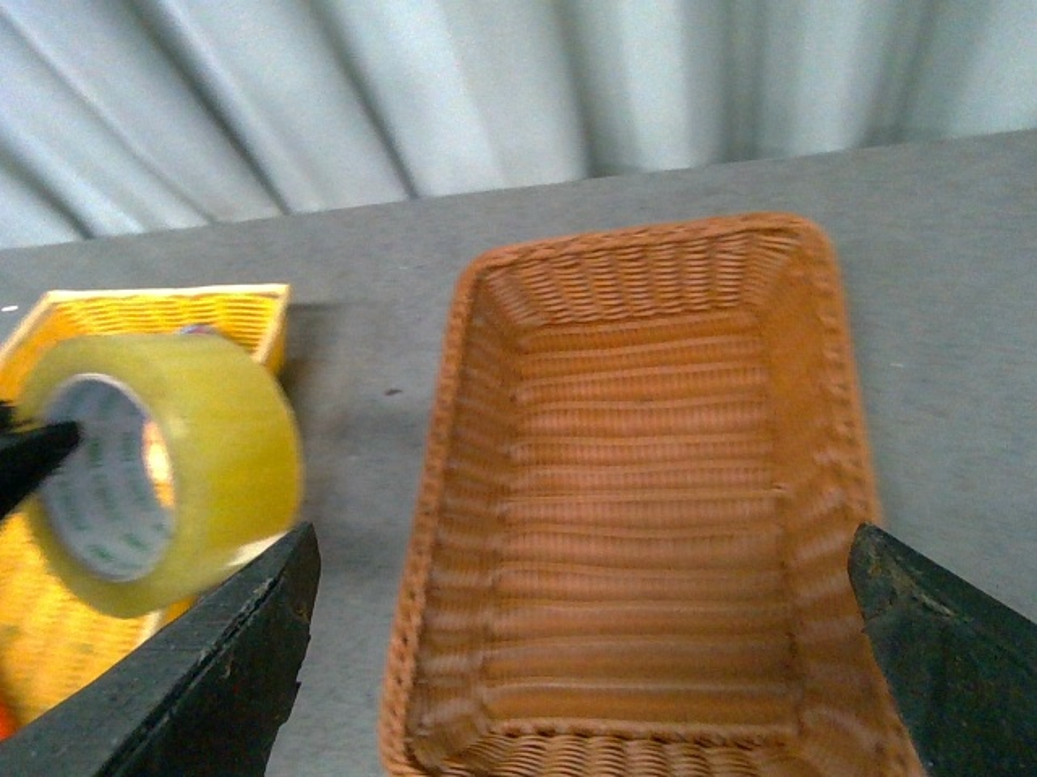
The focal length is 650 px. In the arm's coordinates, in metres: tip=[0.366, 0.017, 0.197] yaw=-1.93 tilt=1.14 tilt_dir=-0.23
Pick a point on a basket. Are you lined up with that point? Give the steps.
Basket: pixel (627, 602)
Where the gripper would land if it went straight down: (681, 744)
Gap right in the picture ~ -0.020 m
Gap up in the picture ~ 0.074 m
Picture right, in the arm's axes = (cos(yaw), sin(yaw)) = (cos(-1.93), sin(-1.93)) = (-0.352, -0.936)
Picture up, in the arm's axes = (-sin(yaw), cos(yaw)) = (0.936, -0.352)
Move = gap right * picture right + gap up * picture up = -0.020 * (-0.352, -0.936) + 0.074 * (0.936, -0.352) = (0.076, -0.007) m
Goal = tip + move = (0.366, 0.017) + (0.076, -0.007) = (0.442, 0.010) m
Distance to move = sqrt(0.076**2 + (-0.007)**2) = 0.076 m
Lined up (within 0.02 m)? 0.076 >= 0.02, so no
